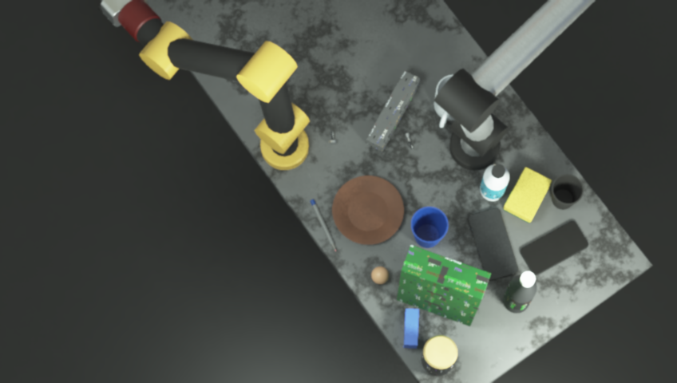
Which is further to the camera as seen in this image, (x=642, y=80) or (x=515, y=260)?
(x=642, y=80)

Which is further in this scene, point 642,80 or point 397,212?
point 642,80

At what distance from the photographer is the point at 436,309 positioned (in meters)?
3.36

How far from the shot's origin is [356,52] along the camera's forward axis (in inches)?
141.00

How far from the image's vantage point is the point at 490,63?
301.5cm

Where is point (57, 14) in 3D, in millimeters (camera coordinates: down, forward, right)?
(-533, 4564, -846)

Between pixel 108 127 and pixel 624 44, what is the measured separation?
1558 millimetres

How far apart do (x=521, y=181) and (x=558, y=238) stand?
15.4 centimetres

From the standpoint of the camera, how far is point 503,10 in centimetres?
456.0

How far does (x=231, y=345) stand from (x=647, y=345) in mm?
1178

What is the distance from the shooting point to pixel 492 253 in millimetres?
3440

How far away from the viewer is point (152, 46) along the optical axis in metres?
3.20

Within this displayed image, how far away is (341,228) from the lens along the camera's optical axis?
135.80 inches

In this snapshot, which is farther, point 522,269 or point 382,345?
point 382,345

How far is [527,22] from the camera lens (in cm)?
306.3

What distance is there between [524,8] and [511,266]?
4.434 feet

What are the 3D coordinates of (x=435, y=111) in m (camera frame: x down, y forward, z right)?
(-0.188, 3.541, 0.227)
